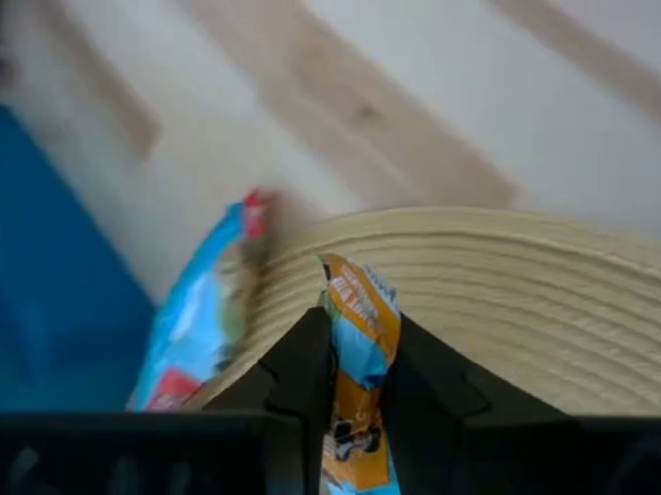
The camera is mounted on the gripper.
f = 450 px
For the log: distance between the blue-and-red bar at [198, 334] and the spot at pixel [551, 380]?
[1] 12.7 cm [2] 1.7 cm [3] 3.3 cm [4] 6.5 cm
1

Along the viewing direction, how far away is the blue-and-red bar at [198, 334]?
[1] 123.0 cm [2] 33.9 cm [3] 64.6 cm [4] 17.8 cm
4

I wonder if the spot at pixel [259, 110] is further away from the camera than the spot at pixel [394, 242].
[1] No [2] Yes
2

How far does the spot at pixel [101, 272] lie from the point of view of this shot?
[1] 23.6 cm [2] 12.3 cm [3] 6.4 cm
1

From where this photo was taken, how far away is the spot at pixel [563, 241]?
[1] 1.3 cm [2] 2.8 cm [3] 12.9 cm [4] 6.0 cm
3

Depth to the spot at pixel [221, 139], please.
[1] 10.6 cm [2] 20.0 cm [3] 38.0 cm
2

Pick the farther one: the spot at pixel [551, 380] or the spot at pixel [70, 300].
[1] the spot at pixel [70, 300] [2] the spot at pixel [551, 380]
1

